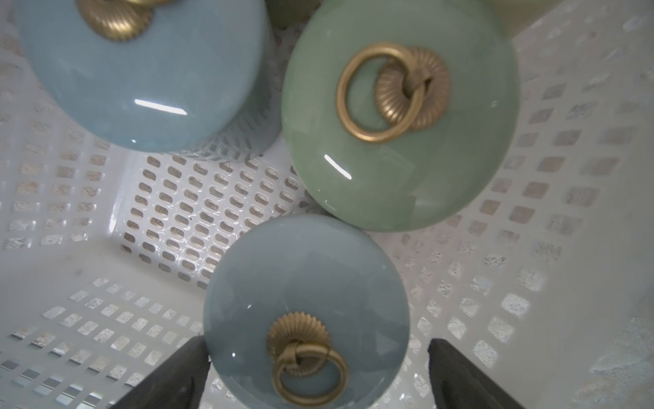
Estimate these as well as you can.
What's the sideways correction so the jaws line up with the green jar @ 400,113? Answer: Right 23 mm
By how much should the gripper move forward to bring its tips level with the green jar @ 400,113? Answer: Around 10 mm
